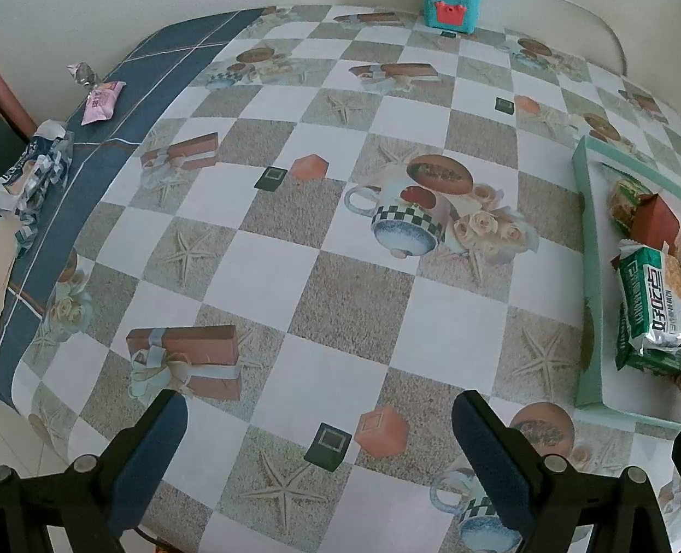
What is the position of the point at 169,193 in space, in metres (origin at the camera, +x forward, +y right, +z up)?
(0.268, -0.152, 0.077)

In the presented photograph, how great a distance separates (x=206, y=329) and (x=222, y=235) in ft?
0.24

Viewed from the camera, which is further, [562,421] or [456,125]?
[456,125]

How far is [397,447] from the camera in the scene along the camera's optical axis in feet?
0.56

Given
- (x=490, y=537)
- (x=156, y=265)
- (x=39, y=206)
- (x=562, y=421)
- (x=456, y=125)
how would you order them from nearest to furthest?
(x=490, y=537) < (x=562, y=421) < (x=156, y=265) < (x=456, y=125) < (x=39, y=206)

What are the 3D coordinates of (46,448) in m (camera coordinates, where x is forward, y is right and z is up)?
(0.172, -0.247, -0.141)

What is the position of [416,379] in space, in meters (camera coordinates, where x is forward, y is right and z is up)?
(0.187, 0.045, -0.060)

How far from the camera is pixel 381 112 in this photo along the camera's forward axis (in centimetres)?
28.4

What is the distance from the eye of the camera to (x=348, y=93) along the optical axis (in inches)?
11.84

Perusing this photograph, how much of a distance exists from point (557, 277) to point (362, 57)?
312mm

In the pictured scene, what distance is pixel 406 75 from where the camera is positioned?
12.15 inches

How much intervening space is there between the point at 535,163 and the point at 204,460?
0.34m

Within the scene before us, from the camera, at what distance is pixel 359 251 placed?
226 mm

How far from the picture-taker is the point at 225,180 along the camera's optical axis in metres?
0.27

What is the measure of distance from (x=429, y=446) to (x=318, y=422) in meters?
0.07

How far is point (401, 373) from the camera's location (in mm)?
189

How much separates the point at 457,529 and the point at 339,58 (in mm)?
447

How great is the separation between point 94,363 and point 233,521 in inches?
6.37

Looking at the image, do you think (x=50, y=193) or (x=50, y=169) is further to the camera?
(x=50, y=193)

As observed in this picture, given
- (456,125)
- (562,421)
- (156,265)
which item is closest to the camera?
(562,421)

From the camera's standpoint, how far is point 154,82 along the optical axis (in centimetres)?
37.3

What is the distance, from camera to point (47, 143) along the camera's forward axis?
0.992 feet
